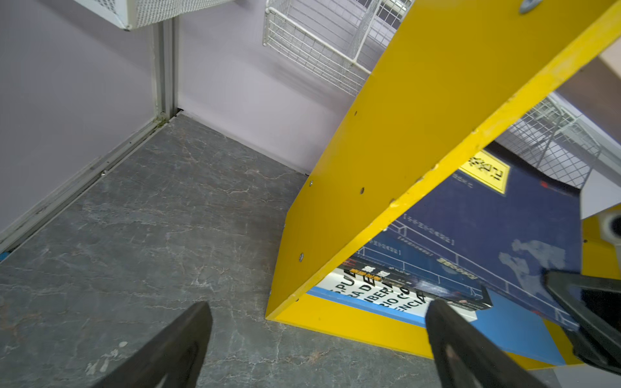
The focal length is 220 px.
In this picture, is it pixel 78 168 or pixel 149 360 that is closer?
pixel 149 360

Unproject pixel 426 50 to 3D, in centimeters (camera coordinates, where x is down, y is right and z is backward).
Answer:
(-10.1, 8.6, -16.8)

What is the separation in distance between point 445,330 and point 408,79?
0.166m

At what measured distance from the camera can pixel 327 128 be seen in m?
0.530

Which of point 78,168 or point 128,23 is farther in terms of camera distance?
point 78,168

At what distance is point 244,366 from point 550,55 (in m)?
0.396

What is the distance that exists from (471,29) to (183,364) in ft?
0.692

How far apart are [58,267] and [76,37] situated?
0.286 metres

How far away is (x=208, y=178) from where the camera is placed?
446mm

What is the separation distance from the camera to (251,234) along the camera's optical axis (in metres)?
0.417

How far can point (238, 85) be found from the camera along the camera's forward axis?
1.597 ft

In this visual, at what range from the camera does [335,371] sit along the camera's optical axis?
345 millimetres

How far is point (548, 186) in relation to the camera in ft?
0.754

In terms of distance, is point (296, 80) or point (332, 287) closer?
point (332, 287)

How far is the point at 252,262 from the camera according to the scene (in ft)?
1.270

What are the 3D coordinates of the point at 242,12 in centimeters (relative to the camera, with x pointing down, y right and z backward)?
(-30.6, -13.2, -39.9)

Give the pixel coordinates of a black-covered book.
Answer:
[403, 279]

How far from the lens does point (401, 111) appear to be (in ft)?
0.552
